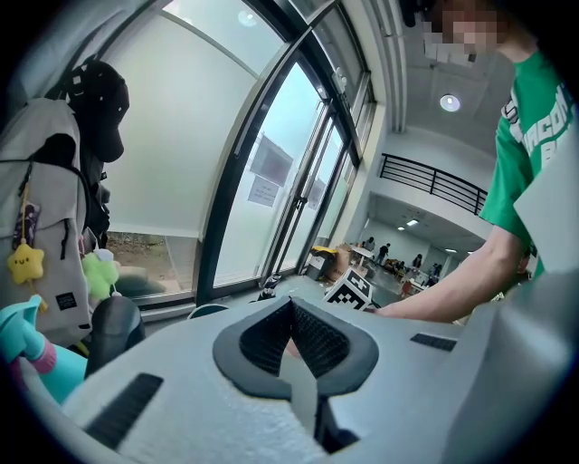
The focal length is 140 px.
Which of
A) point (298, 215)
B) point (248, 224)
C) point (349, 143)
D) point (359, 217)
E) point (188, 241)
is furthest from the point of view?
point (359, 217)

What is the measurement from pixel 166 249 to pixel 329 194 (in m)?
2.09

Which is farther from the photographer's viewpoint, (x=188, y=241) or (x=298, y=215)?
(x=298, y=215)

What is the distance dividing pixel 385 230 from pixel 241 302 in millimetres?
6757

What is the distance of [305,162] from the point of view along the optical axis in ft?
4.29

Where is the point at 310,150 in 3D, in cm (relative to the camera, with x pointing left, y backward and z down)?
(-22.3, -130.0, -82.2)

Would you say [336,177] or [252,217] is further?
[336,177]

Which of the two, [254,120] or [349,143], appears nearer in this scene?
[254,120]

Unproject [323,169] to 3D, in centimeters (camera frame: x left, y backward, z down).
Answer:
(-46.7, -175.5, -81.9)

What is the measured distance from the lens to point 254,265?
146.6cm

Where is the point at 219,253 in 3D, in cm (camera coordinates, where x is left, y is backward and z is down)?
(56.2, -101.8, 19.1)

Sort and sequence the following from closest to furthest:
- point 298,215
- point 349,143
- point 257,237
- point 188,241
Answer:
point 188,241
point 257,237
point 298,215
point 349,143

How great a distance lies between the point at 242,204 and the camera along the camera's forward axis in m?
1.04

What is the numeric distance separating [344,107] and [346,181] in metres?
1.44

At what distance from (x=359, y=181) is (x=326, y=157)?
4.746 feet

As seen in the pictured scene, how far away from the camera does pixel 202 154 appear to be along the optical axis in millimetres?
689

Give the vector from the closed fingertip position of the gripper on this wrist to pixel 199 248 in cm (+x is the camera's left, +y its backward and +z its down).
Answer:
(64.7, -75.4, 8.3)

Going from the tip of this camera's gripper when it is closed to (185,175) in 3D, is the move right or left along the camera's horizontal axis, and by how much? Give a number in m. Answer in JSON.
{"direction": "left", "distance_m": 0.624}

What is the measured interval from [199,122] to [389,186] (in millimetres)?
4318

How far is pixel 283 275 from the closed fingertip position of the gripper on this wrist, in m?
1.98

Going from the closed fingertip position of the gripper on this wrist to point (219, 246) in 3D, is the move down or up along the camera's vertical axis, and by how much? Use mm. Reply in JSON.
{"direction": "down", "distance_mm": 74}

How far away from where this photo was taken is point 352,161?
253.5 cm

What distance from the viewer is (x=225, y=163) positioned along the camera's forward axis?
0.74 meters

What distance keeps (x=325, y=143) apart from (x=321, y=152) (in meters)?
0.14

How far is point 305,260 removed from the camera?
2226 mm

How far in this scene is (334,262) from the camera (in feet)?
8.02

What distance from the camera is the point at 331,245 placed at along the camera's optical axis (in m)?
2.91
